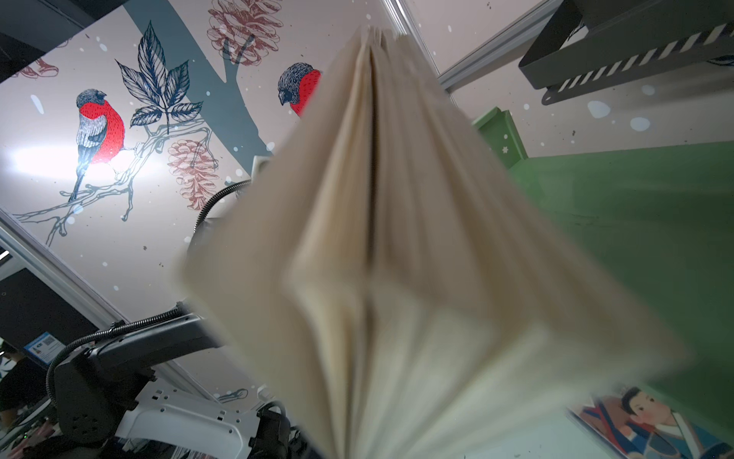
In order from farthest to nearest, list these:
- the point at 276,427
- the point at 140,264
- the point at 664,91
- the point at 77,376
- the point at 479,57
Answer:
1. the point at 140,264
2. the point at 479,57
3. the point at 276,427
4. the point at 664,91
5. the point at 77,376

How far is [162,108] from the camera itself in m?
0.61

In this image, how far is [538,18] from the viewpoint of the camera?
0.39m

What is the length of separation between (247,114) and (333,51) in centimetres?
27.2

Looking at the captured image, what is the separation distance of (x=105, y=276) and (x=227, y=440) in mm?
524

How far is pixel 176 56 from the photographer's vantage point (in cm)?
60.4

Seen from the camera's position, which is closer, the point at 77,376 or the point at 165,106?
the point at 77,376

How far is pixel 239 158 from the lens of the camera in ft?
2.20

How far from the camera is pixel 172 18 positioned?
0.59m

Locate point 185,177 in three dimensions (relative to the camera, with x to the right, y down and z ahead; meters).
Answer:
(-0.455, -0.113, 0.650)

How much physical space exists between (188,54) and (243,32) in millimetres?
138

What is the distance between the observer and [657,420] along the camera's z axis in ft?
0.64

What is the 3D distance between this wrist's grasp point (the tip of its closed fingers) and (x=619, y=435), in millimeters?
246

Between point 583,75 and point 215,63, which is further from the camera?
point 215,63

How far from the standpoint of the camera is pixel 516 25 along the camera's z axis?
43.0 cm

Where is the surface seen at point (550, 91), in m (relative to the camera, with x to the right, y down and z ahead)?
(0.243, -0.164, 0.339)

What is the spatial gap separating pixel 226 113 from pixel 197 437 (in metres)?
0.63

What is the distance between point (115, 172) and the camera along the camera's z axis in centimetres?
61.4

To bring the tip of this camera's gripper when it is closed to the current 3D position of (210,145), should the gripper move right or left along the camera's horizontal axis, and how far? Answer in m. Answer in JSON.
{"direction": "left", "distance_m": 0.391}

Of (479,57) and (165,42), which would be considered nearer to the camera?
(479,57)

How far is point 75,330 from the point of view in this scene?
26.45 inches

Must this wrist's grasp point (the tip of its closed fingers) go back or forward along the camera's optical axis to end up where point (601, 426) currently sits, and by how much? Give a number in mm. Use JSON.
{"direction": "forward", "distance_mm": 114}

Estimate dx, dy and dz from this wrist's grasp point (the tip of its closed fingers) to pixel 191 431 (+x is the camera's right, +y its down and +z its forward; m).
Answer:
(-0.273, 0.252, 0.309)

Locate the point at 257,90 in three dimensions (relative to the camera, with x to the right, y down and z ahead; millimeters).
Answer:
(-274, -320, 654)

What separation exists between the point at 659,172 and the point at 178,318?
53.6 centimetres

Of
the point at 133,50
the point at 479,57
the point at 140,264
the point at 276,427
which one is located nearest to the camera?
the point at 276,427

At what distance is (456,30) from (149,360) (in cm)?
80.3
